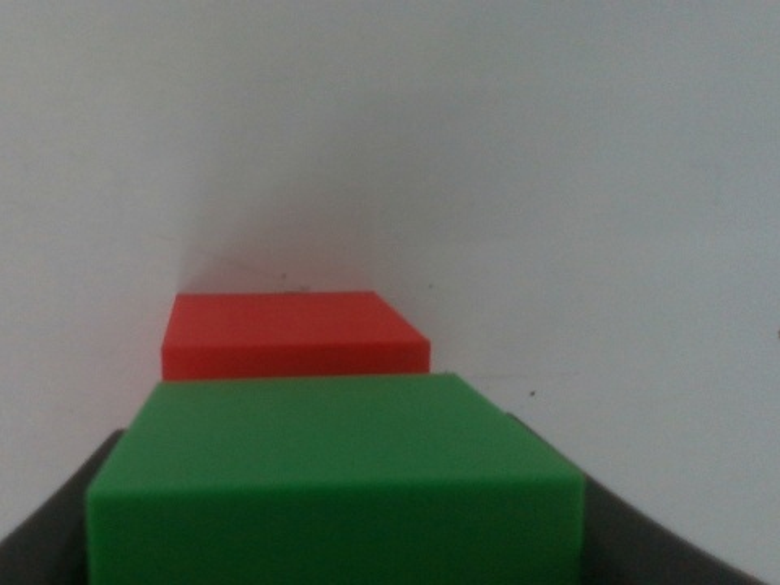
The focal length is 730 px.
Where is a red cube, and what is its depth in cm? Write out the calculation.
Position in the image: (296, 335)
Edge pixels: (164, 337), (419, 333)
Size in pixels = √((419 − 164)² + (337 − 333)²) = 255 px
Physical size ≈ 5.3 cm
Distance = focal length × physical size ÷ size in pixels = 730 × 5.3 ÷ 255 = 15.2 cm
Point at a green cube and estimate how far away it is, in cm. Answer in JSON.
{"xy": [332, 473], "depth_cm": 8.7}
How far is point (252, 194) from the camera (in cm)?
17.3
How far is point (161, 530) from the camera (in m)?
0.083
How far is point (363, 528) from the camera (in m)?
0.085
